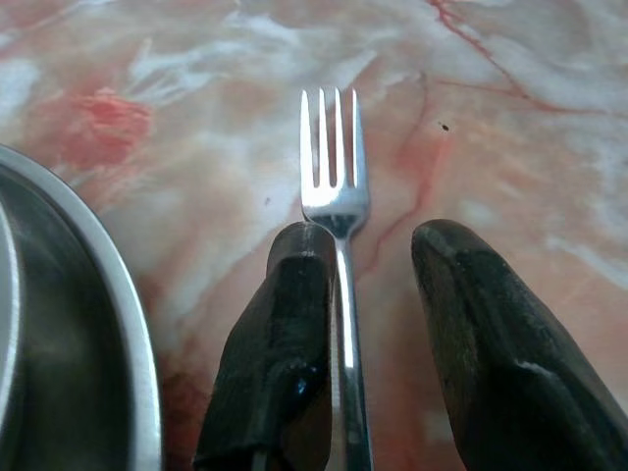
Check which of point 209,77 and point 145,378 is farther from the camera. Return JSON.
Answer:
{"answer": "point 209,77"}
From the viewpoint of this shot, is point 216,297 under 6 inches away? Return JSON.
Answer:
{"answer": true}
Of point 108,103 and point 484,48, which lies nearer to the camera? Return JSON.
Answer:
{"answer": "point 108,103"}
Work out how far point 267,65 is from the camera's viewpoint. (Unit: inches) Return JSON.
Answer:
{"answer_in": 6.8}
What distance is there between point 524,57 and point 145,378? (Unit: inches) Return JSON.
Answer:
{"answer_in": 8.0}
